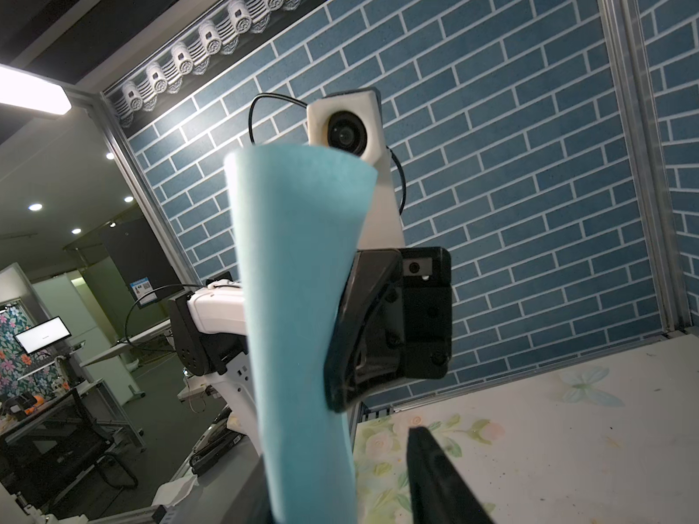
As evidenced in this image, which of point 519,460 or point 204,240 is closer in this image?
point 519,460

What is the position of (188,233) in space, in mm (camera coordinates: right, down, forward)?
(-399, -65, 725)

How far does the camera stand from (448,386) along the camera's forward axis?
2.440ft

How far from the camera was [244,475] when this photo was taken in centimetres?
69.3

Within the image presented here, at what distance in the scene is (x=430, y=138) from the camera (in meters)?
0.606

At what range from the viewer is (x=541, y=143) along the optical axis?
0.588 m

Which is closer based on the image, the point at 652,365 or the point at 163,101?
the point at 652,365

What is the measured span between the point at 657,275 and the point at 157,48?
1122 mm

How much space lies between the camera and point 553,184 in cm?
60.5

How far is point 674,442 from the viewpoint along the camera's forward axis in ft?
1.379

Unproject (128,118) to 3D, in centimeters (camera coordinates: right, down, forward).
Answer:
(-50.1, -30.1, 66.6)

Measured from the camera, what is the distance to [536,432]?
513 mm

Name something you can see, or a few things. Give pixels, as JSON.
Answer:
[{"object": "paper", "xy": [296, 272]}]

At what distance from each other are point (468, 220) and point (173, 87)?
0.687 metres

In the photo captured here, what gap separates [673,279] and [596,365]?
0.227 m

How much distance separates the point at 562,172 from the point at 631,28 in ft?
0.730

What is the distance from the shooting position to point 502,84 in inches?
22.45

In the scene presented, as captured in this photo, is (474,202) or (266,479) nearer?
(266,479)
